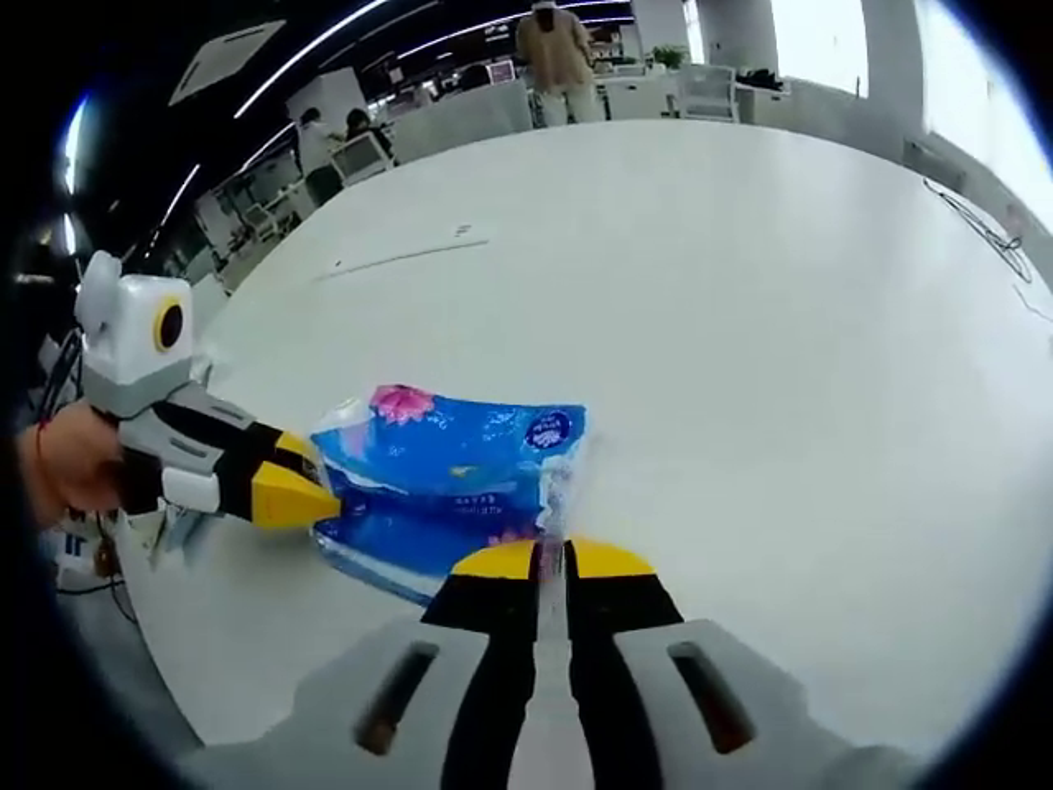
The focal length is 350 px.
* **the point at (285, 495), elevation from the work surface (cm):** 4.7
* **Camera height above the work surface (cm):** 14.6
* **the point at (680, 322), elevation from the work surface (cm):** 0.0
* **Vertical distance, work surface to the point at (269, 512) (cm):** 4.8
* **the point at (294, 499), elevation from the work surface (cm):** 4.2
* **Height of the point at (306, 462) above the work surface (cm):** 3.1
